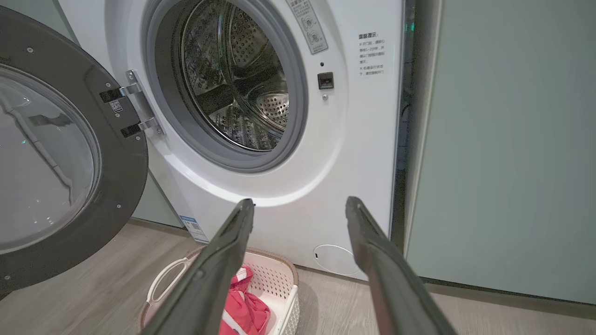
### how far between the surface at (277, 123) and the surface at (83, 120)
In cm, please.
Around 51.5 cm, point to point.

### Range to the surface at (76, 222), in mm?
Approximately 424 mm.

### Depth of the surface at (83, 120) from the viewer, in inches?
Depth: 15.4 in.

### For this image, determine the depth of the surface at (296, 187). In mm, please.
That's 468 mm.

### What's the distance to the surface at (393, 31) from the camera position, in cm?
Roughly 25.3 cm.

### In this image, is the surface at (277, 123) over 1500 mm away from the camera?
no

